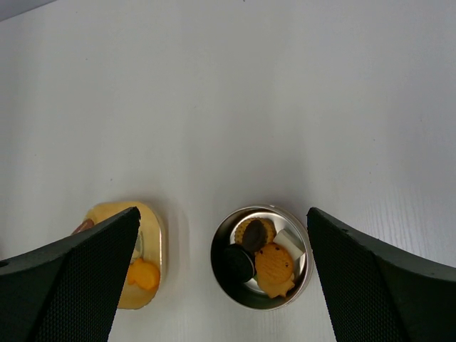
How far is the small round steel bowl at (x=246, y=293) from the end effector fingertips? Measure in cm.
=> The small round steel bowl sits 21.4 cm from the gripper's fingertips.
